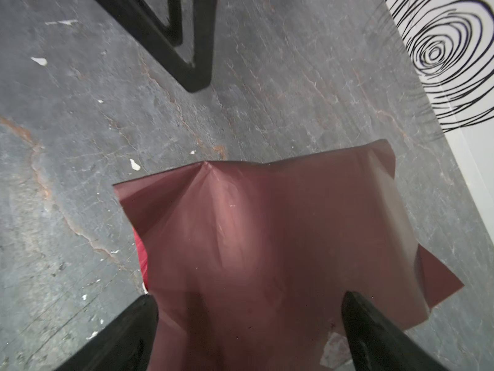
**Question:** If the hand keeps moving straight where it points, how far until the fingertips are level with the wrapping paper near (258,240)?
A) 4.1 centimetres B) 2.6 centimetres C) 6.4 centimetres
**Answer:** A

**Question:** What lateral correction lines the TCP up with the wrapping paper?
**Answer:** Right 0.5 centimetres.

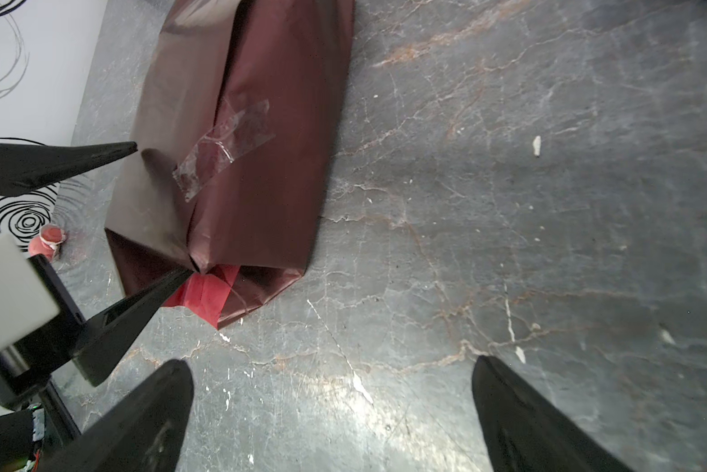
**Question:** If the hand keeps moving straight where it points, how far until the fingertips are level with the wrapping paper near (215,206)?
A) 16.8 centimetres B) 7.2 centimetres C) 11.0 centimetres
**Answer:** B

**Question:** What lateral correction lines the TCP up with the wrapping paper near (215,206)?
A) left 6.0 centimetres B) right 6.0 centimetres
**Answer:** A

